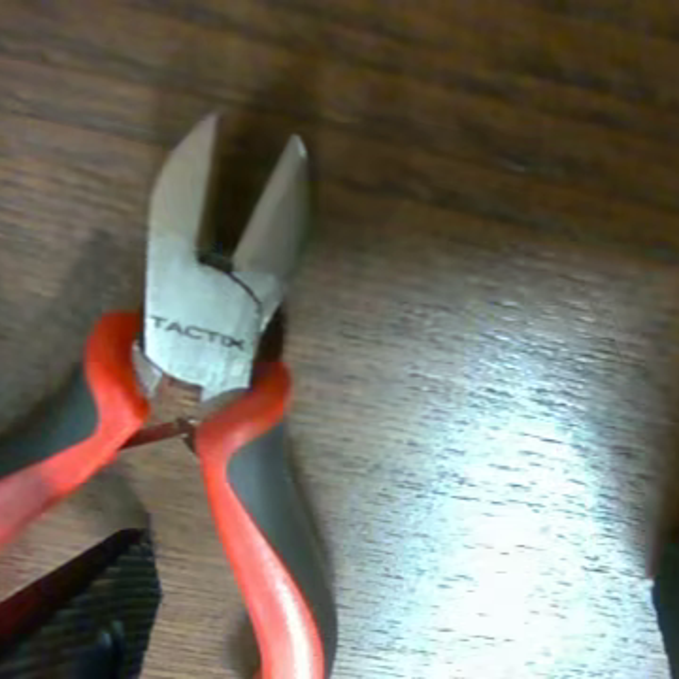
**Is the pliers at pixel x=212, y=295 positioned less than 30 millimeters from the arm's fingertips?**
no

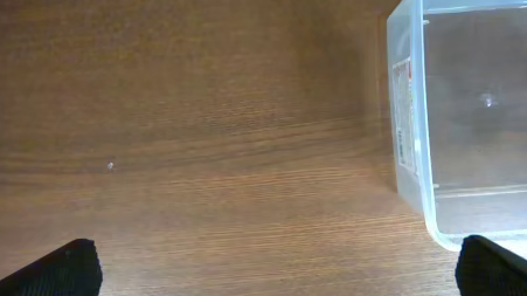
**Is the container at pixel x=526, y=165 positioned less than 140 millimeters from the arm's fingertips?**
no

